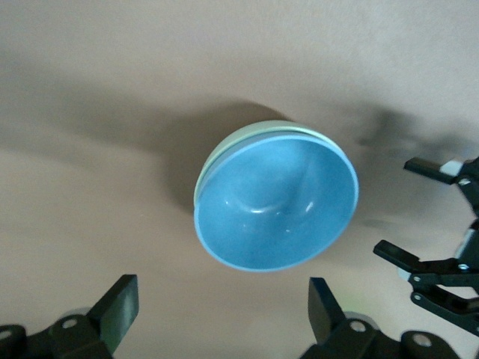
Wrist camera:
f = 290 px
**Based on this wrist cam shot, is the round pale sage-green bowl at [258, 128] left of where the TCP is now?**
No

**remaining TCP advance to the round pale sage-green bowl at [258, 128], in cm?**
6.8 centimeters

